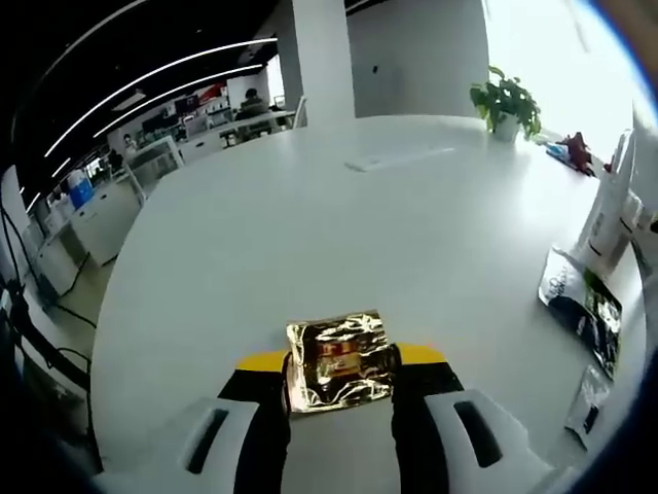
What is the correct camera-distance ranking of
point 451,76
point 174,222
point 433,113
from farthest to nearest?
point 433,113
point 451,76
point 174,222

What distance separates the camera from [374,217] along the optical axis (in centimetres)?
23.0

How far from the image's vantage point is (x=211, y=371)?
113mm

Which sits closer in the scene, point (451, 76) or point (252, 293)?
point (252, 293)

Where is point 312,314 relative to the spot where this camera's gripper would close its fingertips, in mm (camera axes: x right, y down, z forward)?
(-13, -3, 23)

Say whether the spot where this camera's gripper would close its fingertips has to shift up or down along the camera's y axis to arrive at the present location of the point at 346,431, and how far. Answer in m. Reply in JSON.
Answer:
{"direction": "down", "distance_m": 0.048}

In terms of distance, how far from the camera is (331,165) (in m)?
0.371

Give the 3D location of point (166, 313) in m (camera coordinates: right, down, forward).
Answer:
(-0.154, 0.061, 0.149)

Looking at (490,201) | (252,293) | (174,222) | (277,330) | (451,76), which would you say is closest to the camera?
(277,330)

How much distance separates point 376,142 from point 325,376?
50.8cm

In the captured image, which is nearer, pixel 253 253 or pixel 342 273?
pixel 342 273

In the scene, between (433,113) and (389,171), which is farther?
(433,113)

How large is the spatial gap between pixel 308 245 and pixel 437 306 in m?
0.125

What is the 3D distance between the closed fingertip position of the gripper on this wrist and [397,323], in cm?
4.6

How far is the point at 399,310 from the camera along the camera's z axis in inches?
5.62

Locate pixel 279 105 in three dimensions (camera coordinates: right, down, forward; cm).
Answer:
(-91.4, -234.8, 300.1)

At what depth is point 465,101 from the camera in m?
1.719

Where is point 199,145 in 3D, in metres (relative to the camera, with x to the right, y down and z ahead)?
(-1.217, -0.916, 1.550)

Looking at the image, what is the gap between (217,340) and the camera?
13.3 centimetres

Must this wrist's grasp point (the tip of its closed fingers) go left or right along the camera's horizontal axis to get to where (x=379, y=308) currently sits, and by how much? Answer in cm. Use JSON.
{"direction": "right", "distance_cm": 3.5}

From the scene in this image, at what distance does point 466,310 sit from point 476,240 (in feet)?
0.298

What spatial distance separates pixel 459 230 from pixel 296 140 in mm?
522

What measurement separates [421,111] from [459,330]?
2984 mm

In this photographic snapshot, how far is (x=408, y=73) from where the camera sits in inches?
80.35

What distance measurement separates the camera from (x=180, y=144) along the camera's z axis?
1.537 m

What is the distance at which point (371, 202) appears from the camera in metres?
0.256

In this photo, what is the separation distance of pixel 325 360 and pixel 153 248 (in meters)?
0.287
